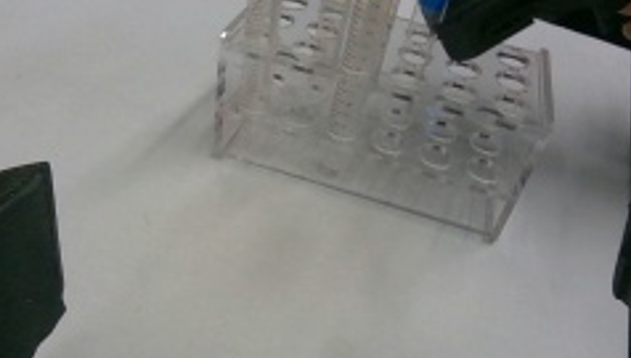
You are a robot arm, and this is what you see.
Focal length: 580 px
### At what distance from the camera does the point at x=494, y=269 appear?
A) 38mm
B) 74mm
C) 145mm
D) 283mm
D

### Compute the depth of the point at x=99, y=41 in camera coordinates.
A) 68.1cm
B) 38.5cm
B

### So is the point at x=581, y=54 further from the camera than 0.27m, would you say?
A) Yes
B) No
A

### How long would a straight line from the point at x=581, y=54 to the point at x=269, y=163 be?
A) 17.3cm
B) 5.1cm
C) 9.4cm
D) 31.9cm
D

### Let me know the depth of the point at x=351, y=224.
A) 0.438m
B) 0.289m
B

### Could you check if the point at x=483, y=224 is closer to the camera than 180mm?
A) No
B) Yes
A

